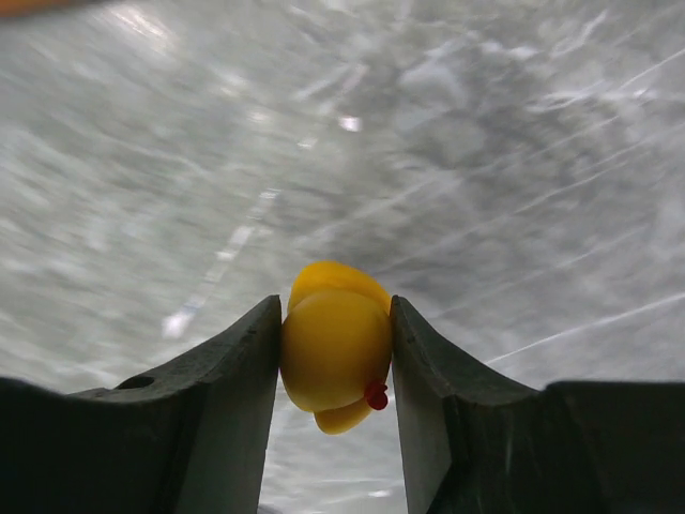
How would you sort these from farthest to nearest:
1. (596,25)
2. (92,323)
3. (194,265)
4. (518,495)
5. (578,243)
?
(92,323), (194,265), (578,243), (596,25), (518,495)

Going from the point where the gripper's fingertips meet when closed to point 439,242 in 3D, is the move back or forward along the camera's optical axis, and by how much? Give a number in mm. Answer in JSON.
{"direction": "forward", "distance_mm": 37}

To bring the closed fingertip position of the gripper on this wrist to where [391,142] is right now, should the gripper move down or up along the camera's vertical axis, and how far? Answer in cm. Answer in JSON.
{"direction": "up", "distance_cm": 6.3}

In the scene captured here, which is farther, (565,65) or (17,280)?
(17,280)

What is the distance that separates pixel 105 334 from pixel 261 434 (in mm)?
158

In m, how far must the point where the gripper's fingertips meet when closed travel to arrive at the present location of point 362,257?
0.048

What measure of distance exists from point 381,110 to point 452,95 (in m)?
0.027

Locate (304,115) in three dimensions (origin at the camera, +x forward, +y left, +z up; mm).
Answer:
(163, 18, 54)

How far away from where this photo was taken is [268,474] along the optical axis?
0.283 metres

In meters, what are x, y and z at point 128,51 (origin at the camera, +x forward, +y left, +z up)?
(0.156, 0.083, 0.076)

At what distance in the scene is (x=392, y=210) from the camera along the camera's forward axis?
7.11 inches

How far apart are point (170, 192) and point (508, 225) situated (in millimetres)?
148

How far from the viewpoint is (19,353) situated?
24.3 centimetres

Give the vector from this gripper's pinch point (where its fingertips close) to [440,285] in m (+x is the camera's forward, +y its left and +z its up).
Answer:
(0.048, -0.047, 0.004)

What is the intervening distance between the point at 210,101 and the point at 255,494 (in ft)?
0.450

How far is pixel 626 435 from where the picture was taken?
0.031m

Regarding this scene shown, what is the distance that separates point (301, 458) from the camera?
0.887 ft

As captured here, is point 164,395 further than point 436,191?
No

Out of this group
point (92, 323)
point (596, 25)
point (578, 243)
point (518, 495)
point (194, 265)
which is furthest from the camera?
point (92, 323)

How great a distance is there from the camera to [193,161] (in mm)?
176

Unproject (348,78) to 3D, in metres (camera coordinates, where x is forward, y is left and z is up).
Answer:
(0.155, 0.001, 0.065)

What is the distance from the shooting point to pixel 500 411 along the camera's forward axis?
0.043m

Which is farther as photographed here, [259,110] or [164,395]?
[259,110]

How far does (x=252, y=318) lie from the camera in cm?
11.8

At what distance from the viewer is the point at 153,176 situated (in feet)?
0.593

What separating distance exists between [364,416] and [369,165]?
96 mm

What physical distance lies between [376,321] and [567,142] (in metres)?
0.103
